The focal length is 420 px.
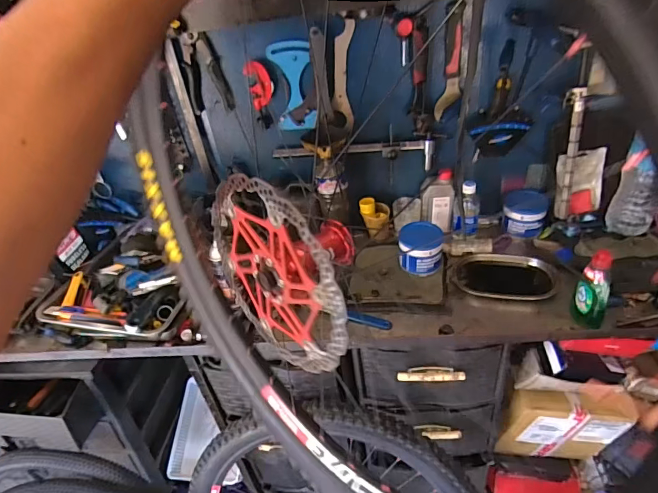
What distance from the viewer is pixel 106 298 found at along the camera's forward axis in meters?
0.87

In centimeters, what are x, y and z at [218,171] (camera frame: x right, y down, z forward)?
(-28.8, -19.6, 110.6)

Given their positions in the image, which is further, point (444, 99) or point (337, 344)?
point (444, 99)

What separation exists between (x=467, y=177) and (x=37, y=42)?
102.3cm

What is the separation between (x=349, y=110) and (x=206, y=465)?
0.91 meters

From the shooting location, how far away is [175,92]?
993mm

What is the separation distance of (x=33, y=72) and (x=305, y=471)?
1.907ft

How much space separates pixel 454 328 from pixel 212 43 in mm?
805

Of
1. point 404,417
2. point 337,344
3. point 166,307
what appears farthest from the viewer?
point 404,417

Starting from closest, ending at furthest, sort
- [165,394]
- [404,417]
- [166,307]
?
[166,307], [404,417], [165,394]

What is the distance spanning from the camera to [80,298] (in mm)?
922

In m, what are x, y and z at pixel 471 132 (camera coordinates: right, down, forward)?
(0.333, -0.266, 0.995)

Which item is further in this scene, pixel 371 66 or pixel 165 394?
pixel 165 394

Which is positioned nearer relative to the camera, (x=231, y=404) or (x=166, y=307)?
(x=166, y=307)

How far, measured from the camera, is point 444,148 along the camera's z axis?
1.02 metres

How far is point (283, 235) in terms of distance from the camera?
354 mm

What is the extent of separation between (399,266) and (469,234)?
205 millimetres

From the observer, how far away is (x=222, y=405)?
3.403ft

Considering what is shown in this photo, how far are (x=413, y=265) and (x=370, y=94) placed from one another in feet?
1.33

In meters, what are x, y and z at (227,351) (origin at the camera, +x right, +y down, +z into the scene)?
(-0.161, 0.166, 0.674)

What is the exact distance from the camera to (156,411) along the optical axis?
129.2 centimetres

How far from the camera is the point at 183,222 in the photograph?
64.4cm

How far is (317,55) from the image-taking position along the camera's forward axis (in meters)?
0.92
